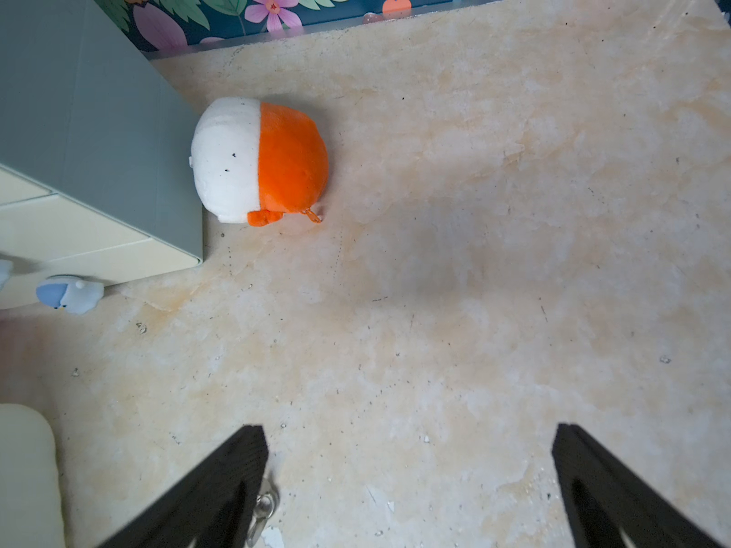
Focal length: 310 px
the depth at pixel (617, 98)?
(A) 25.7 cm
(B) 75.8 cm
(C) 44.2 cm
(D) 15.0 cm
A
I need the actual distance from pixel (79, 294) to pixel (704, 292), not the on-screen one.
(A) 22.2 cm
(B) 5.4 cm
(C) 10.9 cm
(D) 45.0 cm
D
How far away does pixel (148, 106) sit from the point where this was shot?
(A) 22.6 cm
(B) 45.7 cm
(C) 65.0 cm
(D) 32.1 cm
A
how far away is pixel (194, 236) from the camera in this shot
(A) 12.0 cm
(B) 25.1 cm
B
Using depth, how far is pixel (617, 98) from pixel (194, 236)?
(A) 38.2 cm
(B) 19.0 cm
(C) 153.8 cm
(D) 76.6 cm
A
